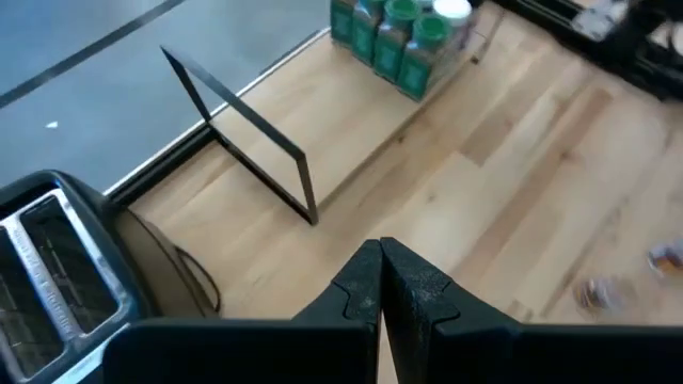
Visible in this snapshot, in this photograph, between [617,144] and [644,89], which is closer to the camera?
[617,144]

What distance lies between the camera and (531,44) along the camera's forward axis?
1.996 feet

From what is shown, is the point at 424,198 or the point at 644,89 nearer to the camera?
the point at 424,198

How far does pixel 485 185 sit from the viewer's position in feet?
1.60

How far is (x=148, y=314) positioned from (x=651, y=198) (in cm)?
63.0

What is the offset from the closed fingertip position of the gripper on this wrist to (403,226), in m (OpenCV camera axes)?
(0.070, 0.023, 0.351)

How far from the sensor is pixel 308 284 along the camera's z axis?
427mm

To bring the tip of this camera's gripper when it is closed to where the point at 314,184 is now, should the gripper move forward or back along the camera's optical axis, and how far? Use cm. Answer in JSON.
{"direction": "forward", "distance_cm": 32.3}

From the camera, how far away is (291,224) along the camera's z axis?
460 mm

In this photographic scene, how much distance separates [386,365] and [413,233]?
0.16m

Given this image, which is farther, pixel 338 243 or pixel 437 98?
pixel 437 98

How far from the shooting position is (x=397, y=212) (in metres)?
0.47

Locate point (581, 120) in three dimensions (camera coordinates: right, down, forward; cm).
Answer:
(37.5, -11.9, 54.0)

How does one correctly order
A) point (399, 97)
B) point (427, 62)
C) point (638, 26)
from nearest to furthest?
point (427, 62) → point (399, 97) → point (638, 26)

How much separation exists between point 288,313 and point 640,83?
2.185 feet

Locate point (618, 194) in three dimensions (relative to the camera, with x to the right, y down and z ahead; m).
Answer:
(0.390, -0.001, 0.485)

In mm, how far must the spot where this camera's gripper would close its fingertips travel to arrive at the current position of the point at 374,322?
50

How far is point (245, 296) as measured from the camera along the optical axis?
420 mm

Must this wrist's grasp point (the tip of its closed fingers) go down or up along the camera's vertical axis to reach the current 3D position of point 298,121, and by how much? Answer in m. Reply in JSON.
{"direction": "up", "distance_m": 0.120}

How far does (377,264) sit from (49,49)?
7.379 feet

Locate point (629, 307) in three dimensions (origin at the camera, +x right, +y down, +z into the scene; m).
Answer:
(0.351, 0.138, 0.420)

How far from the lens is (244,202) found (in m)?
0.47

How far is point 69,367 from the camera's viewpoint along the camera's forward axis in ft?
0.80

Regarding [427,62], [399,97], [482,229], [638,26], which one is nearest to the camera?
[427,62]

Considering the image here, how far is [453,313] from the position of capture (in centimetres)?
6.1

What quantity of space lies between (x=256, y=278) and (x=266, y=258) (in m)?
0.03

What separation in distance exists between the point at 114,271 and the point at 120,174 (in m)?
1.32
